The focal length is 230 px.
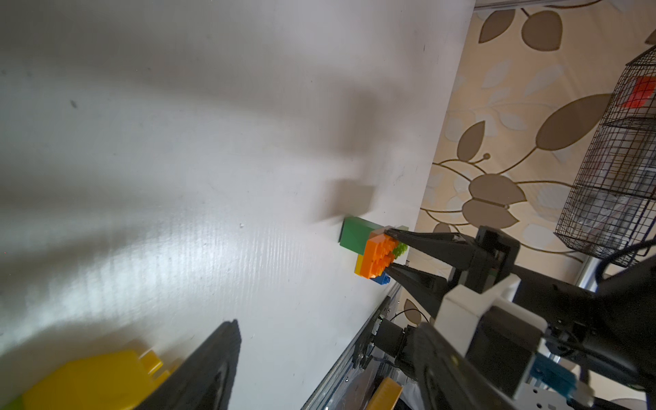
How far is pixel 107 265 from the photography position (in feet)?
0.310

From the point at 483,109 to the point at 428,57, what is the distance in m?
0.383

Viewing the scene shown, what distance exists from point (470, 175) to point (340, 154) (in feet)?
2.005

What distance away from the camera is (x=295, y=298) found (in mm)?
225

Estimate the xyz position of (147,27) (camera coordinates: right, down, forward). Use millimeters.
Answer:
(-67, -62, 85)

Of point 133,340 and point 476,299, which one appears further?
point 476,299

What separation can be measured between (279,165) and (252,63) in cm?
5.9

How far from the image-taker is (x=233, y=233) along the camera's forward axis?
0.143 meters

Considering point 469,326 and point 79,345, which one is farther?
point 469,326

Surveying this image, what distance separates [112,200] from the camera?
9.0cm

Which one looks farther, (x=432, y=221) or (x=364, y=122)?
(x=432, y=221)

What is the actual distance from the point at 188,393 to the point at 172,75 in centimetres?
10.7

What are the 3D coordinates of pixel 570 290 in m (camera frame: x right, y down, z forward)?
(0.219, 0.073, 0.204)

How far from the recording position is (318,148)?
0.191 meters

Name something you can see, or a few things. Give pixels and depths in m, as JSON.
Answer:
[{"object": "dark green brick", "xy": [355, 235], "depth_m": 0.267}]

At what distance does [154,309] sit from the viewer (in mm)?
115

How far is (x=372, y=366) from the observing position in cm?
67.7

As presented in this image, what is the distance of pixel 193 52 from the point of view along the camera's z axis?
99mm
